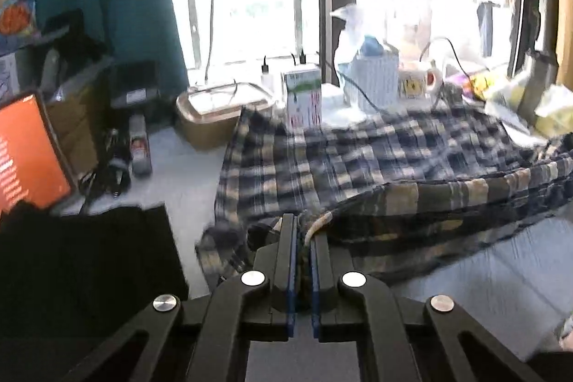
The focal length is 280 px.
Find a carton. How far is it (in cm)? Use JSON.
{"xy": [303, 98], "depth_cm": 48.5}
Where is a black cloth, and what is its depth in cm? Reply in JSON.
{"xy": [75, 261], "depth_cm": 20.3}
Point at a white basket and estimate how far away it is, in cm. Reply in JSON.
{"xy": [374, 77], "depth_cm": 53.5}
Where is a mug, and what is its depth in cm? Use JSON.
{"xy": [416, 84], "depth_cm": 57.4}
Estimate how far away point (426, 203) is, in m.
0.14
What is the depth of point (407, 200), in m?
0.14
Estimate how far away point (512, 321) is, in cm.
16.1
